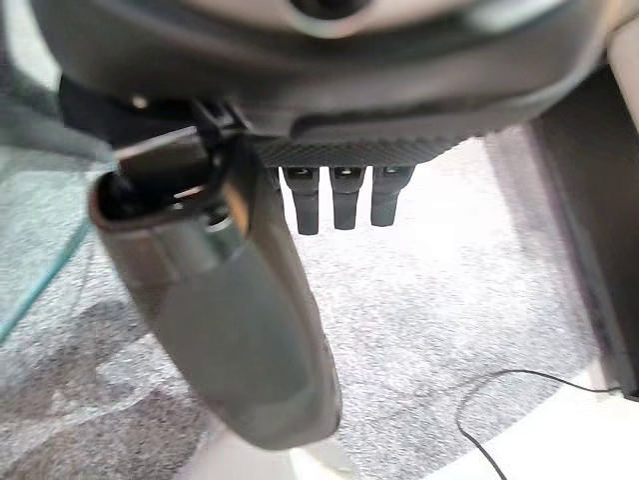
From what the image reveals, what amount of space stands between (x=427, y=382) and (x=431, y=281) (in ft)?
0.64

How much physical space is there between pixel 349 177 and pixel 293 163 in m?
0.04

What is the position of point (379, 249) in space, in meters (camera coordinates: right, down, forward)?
(0.126, -0.001, 0.611)

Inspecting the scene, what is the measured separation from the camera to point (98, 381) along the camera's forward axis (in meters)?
0.48

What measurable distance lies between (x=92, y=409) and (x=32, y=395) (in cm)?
8.8

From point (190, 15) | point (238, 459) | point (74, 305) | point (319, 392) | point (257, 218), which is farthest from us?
point (74, 305)

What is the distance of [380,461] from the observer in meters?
0.55

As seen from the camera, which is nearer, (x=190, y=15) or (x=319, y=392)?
(x=190, y=15)

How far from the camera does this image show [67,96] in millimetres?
53

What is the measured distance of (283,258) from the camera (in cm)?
7.2

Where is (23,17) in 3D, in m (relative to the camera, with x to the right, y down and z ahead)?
(-0.210, -0.166, 0.208)

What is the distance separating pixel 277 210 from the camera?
7.2 centimetres

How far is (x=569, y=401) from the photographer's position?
0.64m

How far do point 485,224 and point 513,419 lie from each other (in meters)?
0.40

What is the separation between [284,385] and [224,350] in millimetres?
21

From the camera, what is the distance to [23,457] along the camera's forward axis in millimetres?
434

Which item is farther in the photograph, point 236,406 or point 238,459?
point 238,459

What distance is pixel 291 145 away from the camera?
0.07 m

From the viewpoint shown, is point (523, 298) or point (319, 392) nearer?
point (319, 392)

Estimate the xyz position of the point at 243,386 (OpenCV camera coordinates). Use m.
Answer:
(-0.019, 0.035, 0.076)

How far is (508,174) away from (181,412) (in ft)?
2.75

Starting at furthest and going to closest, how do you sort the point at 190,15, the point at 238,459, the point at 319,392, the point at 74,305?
the point at 74,305 > the point at 238,459 > the point at 319,392 > the point at 190,15

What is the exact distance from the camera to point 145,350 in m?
0.51
